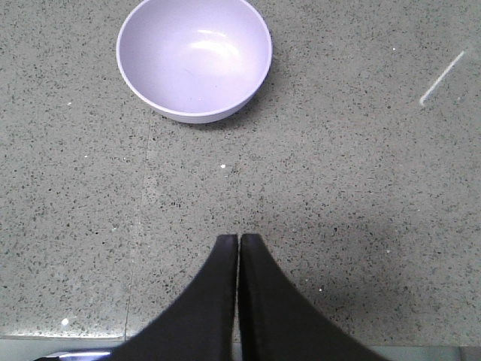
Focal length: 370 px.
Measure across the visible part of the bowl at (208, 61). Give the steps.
True size ≈ 13.0 cm
Edge pixels: (117, 61), (270, 61)
Size in pixels = 270 - 117 = 153 px
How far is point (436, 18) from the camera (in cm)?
41.4
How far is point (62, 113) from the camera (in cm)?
36.4
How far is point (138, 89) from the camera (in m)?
0.318
